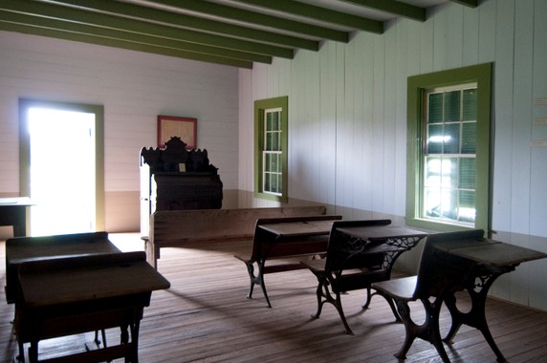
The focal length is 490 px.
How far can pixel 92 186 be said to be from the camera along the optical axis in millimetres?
8404

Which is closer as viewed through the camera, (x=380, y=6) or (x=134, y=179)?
(x=380, y=6)

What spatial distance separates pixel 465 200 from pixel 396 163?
0.96 m

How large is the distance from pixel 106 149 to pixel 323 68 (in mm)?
3908

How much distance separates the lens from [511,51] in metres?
4.66

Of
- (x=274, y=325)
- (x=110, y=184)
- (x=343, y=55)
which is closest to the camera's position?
(x=274, y=325)

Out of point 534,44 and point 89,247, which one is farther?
point 534,44

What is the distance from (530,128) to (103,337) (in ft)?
13.1

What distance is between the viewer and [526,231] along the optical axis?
14.9 ft

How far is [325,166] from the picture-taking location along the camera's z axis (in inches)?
279

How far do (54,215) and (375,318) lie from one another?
875 cm

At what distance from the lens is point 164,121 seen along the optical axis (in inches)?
346

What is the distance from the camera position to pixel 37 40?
776cm

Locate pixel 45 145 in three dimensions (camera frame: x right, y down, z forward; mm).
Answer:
(-5105, -796, 11098)

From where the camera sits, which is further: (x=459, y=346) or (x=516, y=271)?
(x=516, y=271)

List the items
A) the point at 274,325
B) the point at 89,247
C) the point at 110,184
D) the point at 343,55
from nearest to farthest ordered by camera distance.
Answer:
the point at 89,247 → the point at 274,325 → the point at 343,55 → the point at 110,184

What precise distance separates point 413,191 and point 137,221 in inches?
203

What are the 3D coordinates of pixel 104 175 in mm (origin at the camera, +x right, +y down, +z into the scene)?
(-2860, -101, 8378)

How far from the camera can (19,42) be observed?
763cm

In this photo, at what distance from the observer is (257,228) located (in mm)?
4698

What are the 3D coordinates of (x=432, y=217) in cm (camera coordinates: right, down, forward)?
(179, 41, 553)

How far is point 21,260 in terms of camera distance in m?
2.62

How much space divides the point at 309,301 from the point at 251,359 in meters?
1.47
